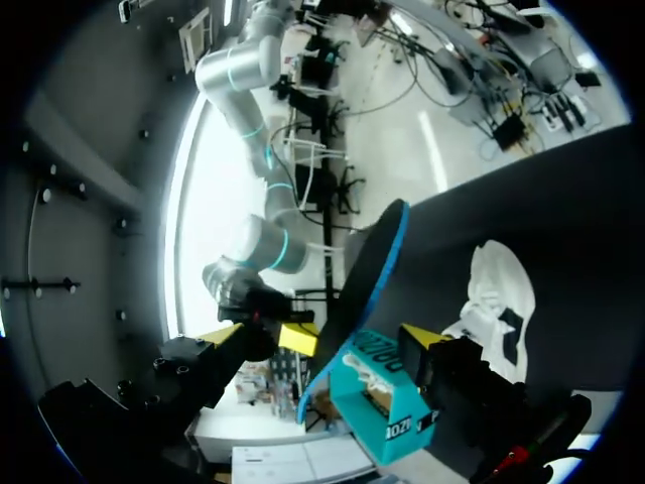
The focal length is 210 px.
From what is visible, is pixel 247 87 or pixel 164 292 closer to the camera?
pixel 247 87

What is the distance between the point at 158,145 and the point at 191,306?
262.5 cm

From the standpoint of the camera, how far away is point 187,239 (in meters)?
2.742

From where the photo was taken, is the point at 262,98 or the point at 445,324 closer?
the point at 445,324

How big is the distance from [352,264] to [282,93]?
2.674 metres

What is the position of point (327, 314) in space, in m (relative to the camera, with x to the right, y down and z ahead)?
(0.042, 1.039, 3.245)

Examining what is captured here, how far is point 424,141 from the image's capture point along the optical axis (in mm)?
1366

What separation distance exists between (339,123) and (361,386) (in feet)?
11.271

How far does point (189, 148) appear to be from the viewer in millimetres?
2700

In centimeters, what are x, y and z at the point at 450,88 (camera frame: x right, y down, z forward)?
(61.7, -78.0, 67.6)

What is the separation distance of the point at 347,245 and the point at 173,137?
3.448 meters

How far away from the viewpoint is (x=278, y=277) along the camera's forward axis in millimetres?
3047

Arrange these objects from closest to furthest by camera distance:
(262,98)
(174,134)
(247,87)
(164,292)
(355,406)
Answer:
(247,87) → (355,406) → (164,292) → (174,134) → (262,98)

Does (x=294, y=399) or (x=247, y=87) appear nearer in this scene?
(x=247, y=87)

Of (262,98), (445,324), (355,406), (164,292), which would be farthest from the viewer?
(262,98)

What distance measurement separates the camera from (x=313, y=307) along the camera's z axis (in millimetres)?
3199

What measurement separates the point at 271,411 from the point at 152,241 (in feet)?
10.844

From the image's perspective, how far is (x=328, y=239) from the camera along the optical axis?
10.999 feet

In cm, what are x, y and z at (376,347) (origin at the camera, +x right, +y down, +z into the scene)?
(14.8, 28.3, 54.8)

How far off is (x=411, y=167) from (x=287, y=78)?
11.217 feet

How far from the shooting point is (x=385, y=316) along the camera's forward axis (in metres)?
0.649

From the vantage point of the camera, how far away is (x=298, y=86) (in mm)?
2908

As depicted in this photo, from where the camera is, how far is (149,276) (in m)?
2.244
